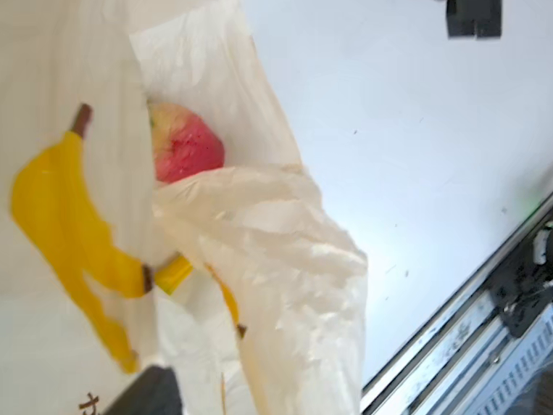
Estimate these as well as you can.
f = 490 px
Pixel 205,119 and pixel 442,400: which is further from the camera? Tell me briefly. Pixel 442,400 is further.
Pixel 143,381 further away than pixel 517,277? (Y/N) N
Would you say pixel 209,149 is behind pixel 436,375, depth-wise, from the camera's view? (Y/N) N
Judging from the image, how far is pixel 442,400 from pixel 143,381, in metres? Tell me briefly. Just about 0.443m.
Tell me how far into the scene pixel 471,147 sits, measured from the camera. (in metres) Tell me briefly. That's 0.488m.
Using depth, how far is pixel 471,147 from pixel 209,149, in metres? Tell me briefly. About 0.281m, straight-line.
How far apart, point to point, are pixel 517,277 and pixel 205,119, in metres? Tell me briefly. It's about 0.358m.
